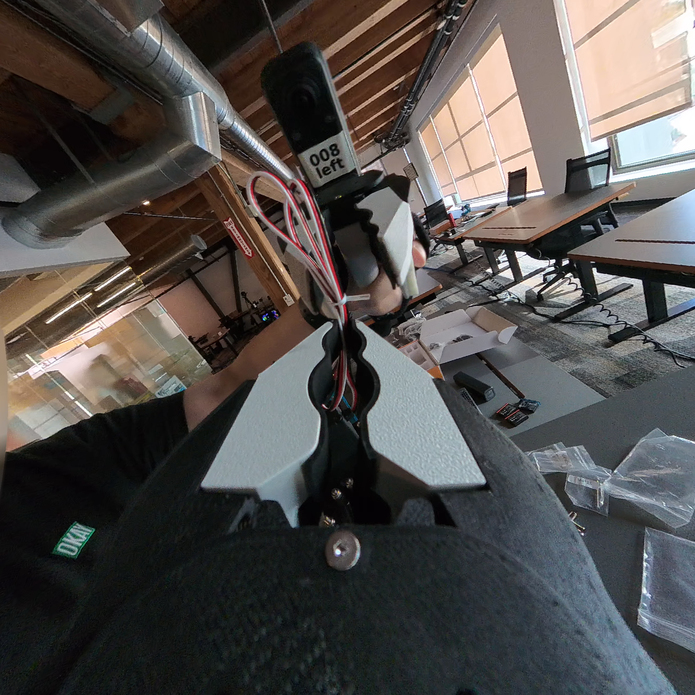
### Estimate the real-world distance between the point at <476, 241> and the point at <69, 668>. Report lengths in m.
3.51m

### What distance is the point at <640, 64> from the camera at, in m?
2.84m

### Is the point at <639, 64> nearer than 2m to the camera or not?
No

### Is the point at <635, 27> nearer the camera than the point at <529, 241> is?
No

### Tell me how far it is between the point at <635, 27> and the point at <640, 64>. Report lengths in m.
0.31m

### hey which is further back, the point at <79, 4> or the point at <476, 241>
The point at <476, 241>

